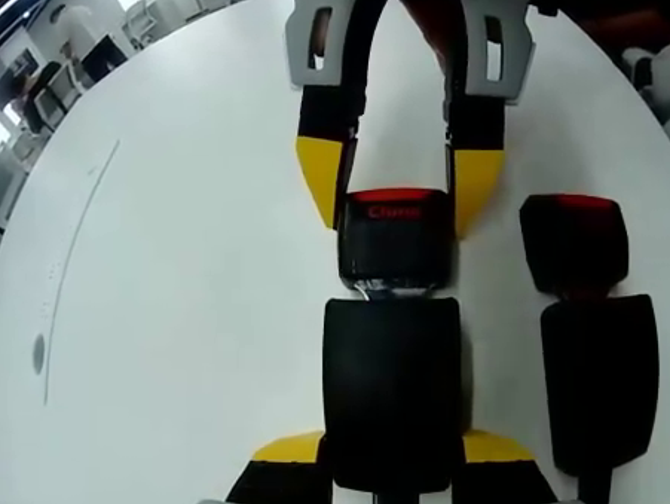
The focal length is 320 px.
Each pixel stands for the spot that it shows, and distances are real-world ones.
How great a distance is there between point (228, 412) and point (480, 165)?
0.539ft

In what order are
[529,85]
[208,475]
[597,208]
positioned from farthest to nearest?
[529,85]
[208,475]
[597,208]

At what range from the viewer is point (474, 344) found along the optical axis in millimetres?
125

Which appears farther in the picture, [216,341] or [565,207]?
[216,341]

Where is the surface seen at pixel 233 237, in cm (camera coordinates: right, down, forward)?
(-6.1, -1.0, 18.3)

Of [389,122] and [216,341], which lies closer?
[216,341]

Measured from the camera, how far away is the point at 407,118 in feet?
0.635

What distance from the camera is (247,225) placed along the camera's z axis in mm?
184

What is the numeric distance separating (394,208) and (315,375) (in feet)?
0.273

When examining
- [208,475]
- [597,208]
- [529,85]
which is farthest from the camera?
[529,85]

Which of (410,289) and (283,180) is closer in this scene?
(410,289)

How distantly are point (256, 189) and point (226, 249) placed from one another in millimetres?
42

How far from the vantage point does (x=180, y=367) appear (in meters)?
0.156

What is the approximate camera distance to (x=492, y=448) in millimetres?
72

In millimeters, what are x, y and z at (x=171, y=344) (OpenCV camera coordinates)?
(-100, 51, 164)

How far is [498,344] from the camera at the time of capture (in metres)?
0.122

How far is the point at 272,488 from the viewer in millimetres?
64

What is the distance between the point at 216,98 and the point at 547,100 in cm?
29.2

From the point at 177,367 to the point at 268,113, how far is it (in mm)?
192

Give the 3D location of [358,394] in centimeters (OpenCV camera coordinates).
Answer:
(0.7, 4.8, 9.9)

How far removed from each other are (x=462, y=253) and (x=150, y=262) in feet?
0.659

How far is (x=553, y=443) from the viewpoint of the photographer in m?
0.086

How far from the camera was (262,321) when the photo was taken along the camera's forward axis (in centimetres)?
15.5
